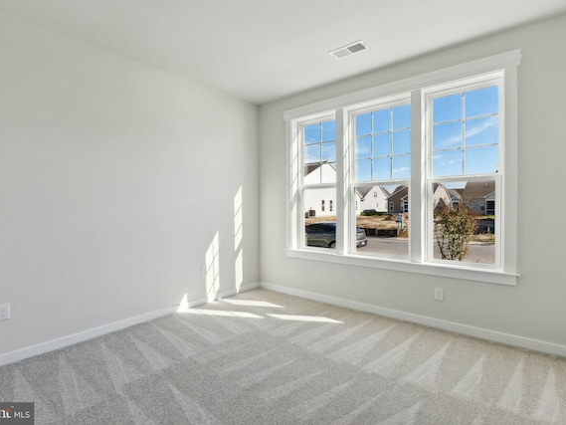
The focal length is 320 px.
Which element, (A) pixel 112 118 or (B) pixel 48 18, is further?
(A) pixel 112 118

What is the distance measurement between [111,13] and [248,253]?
3.14 metres

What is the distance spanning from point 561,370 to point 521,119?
1981mm

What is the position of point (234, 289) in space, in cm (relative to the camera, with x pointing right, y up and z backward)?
(-67, -105, -442)

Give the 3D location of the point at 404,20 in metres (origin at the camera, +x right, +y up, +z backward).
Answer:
(0.98, 1.55, -2.59)

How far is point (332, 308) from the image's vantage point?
3.82 meters

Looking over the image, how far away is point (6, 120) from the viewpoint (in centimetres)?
250

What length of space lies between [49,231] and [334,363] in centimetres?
260

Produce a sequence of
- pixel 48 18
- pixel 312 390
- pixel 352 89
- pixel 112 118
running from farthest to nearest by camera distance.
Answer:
pixel 352 89
pixel 112 118
pixel 48 18
pixel 312 390

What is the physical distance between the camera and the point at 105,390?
2.12m

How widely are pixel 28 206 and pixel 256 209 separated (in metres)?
2.71

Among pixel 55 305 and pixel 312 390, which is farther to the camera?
pixel 55 305

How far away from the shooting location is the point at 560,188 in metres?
2.57

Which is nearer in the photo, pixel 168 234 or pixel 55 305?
pixel 55 305

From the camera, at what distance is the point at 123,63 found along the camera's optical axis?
3.21 meters

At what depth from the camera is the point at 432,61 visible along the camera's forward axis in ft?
10.4

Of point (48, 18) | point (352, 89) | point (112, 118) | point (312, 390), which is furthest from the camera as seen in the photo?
point (352, 89)

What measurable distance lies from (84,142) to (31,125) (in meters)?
0.40

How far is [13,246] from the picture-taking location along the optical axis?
8.33ft

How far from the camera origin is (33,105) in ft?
8.64

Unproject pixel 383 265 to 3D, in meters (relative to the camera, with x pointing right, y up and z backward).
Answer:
(1.11, -0.58, -3.54)

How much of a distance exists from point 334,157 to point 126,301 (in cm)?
289

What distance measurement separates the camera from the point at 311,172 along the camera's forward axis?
14.3 ft
